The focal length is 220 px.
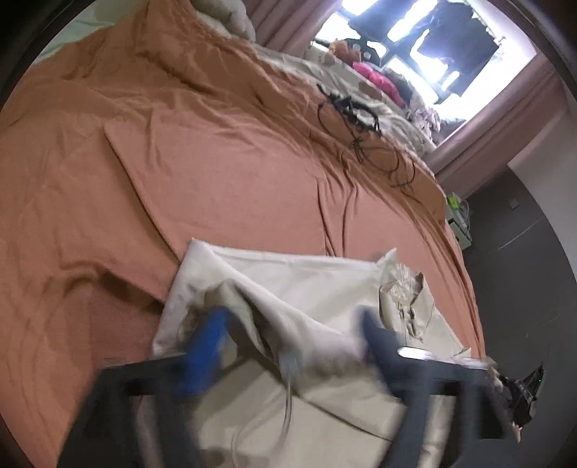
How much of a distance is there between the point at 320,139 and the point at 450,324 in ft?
1.836

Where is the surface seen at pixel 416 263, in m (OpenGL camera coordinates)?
(0.303, -0.032, -0.463)

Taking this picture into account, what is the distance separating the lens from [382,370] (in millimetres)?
68

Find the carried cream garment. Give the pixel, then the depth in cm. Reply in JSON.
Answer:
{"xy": [289, 281], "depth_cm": 22.7}

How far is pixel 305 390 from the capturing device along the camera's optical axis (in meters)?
0.172

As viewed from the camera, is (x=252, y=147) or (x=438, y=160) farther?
(x=438, y=160)

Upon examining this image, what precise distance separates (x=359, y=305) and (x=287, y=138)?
1.213ft

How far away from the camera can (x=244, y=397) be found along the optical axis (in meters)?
0.153

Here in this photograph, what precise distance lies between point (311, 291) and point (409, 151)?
30.83 inches

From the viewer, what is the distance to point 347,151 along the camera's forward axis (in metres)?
0.496

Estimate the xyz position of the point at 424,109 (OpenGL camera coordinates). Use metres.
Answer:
(1.006, 1.044, -1.168)

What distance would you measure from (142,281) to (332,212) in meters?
0.310

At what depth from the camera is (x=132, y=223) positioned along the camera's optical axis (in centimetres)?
18.4

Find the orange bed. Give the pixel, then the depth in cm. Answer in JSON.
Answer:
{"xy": [216, 162], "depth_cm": 29.3}

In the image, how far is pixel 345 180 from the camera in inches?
18.38

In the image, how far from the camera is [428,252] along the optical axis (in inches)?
20.84

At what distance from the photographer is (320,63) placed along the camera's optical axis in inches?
37.34

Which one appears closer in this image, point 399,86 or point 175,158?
point 175,158

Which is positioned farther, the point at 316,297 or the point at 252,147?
the point at 252,147
